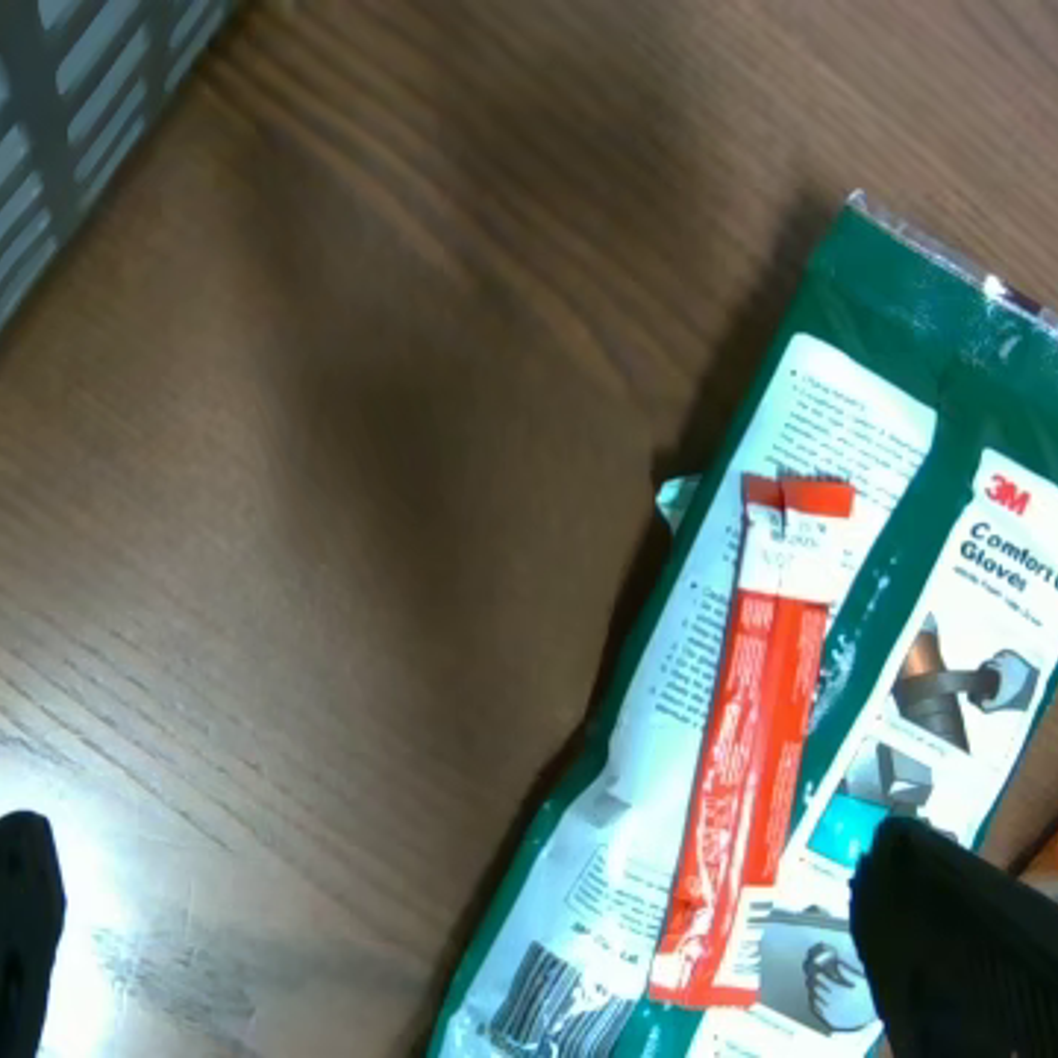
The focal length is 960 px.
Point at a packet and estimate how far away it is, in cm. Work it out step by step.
Location: (792, 556)
Opposite edges: (707, 1003), (806, 481)
Span in the image = √((806 − 707)² + (1003 − 481)²) = 531 px
Real span ≈ 15.3 cm
Distance from the camera = focal length × real span ÷ span in the image = 960 × 15.3 ÷ 531 = 27.7 cm
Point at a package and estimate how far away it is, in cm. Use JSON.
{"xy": [936, 398], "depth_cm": 27.5}
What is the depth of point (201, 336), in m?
0.28
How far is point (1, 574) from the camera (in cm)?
26.1
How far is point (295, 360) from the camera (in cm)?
28.1
